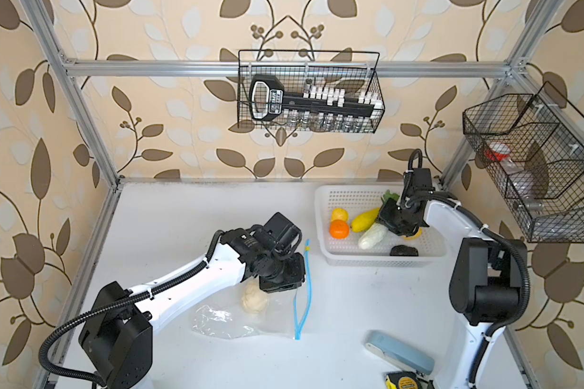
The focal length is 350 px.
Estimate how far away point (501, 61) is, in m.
0.933
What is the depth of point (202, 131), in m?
1.102
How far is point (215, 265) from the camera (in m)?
0.543
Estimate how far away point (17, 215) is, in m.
0.795
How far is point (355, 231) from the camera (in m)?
1.075
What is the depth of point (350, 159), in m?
1.202
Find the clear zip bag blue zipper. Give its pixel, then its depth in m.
(249, 309), 0.893 m
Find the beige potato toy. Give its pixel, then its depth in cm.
(254, 300), 88.4 cm
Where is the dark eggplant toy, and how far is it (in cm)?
(400, 250), 98.3 cm
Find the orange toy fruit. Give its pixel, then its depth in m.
(338, 229), 1.050 m
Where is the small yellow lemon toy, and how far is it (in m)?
(338, 213), 1.078 m
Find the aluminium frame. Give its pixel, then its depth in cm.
(72, 70), 93.0 cm
